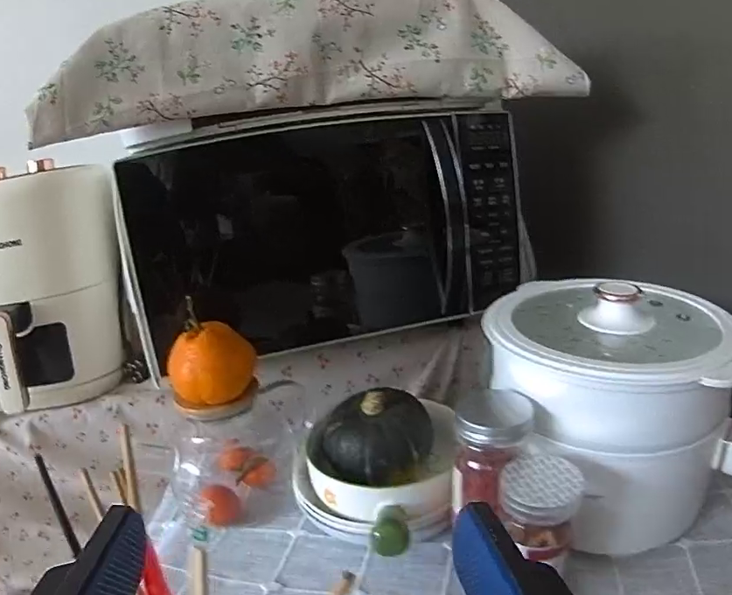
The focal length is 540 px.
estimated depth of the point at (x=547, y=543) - 31.5 centimetres
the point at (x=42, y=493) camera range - 56.0 centimetres
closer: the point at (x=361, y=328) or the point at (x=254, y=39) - the point at (x=254, y=39)
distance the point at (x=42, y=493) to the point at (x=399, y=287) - 51.6 centimetres
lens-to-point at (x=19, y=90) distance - 69.0 centimetres
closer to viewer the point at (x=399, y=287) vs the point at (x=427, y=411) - the point at (x=427, y=411)
